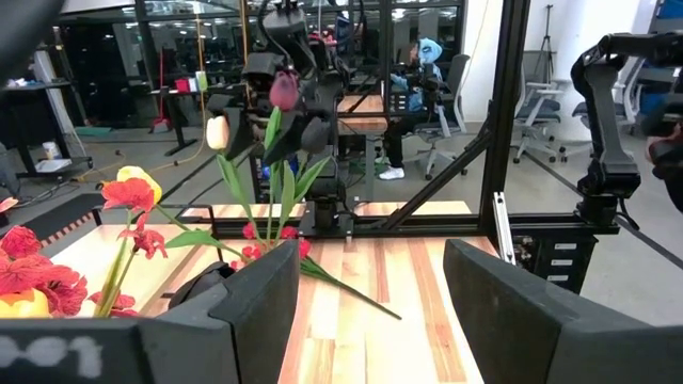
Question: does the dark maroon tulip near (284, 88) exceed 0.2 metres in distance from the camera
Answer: Yes.

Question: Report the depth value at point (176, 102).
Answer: 4.37 metres.

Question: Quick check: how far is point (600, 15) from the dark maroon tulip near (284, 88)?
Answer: 4.55 metres.

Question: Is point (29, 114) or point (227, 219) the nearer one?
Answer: Point (227, 219).

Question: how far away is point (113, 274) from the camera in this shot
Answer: 0.21 metres.

